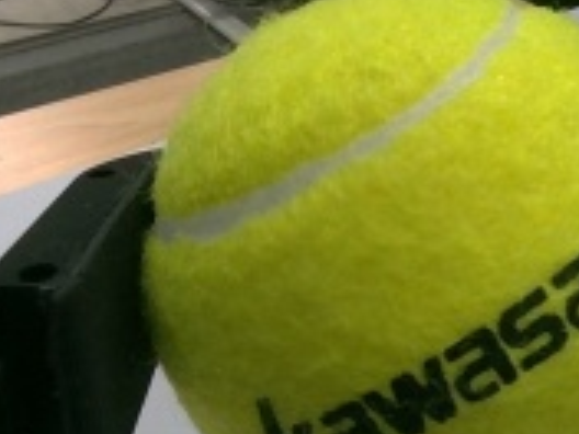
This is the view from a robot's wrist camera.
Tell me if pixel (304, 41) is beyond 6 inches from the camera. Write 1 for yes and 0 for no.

0

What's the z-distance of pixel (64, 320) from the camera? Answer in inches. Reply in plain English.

2.8 inches from the camera.

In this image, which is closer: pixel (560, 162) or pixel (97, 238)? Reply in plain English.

Pixel (560, 162) is the nearer one.

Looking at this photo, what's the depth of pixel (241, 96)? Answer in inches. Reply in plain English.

Looks like 2.6 inches.

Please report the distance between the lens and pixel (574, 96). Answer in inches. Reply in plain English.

Approximately 2.3 inches.

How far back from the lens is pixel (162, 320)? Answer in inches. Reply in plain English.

Roughly 2.9 inches.

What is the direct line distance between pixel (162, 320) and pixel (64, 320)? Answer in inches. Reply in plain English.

I'd say 0.4 inches.

